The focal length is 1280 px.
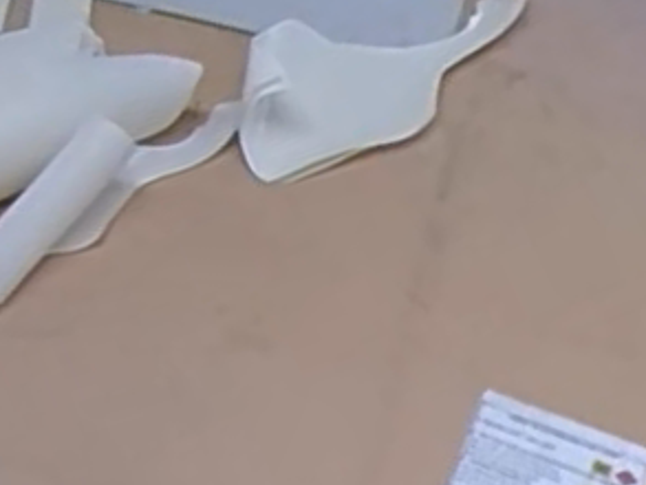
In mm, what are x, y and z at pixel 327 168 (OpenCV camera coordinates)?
(2, -35, 618)

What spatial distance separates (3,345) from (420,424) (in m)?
0.18

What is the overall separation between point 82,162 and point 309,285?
0.12 meters

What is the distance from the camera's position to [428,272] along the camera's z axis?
58.4 centimetres

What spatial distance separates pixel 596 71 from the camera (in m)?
0.67

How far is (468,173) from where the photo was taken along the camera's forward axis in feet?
2.05

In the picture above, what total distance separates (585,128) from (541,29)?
6.6 centimetres

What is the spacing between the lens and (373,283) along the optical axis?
0.58m

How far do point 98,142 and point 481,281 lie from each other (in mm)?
185

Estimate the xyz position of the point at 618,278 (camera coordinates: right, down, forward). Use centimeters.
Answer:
(13.2, 1.7, 59.4)

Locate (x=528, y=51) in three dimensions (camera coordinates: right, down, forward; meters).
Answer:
(0.104, -0.098, 0.675)

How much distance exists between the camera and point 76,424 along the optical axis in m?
0.52

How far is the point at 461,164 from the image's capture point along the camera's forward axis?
627 mm

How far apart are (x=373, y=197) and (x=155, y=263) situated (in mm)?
110

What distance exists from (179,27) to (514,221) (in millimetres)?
202

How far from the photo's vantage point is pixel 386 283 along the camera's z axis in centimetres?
57.8

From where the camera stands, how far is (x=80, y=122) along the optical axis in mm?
580

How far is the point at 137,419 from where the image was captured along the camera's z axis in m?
0.53
